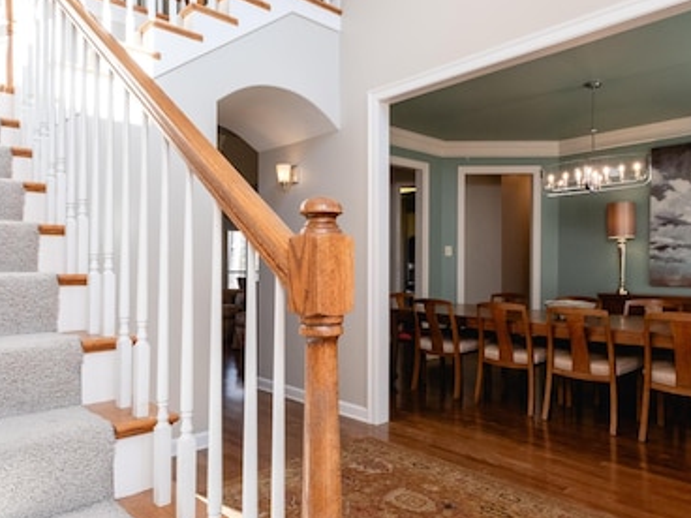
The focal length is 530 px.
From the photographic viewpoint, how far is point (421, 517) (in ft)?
7.76

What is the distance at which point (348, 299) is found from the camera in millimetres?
884

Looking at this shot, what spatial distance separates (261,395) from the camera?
4601 mm

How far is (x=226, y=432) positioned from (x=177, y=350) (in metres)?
0.80

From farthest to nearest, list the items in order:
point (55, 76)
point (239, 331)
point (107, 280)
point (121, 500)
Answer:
point (239, 331)
point (55, 76)
point (107, 280)
point (121, 500)

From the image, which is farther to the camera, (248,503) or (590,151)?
(590,151)

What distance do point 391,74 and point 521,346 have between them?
2.38m

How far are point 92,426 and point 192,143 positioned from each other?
29.5 inches

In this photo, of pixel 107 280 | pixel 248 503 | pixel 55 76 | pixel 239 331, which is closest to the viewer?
pixel 248 503

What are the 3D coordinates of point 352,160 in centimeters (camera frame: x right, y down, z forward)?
(5, -73, 400)

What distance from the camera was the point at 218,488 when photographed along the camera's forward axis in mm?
1121

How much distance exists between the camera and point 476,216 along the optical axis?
26.1ft

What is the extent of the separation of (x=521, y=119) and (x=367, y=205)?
10.0 ft

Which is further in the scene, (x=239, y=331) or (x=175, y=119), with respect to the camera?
(x=239, y=331)

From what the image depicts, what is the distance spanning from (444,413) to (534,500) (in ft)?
4.84

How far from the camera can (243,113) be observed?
436 cm

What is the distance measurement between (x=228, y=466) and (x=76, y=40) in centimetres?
224

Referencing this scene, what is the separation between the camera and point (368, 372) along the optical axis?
3824 mm

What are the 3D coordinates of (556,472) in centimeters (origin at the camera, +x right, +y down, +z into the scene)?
(114, 116, 288)

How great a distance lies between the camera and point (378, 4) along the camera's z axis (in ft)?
12.6

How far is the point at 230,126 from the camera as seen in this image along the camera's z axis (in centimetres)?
473

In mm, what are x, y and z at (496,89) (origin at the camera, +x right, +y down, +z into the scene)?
(1405, -1581, 5029)

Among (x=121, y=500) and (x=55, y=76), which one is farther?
(x=55, y=76)
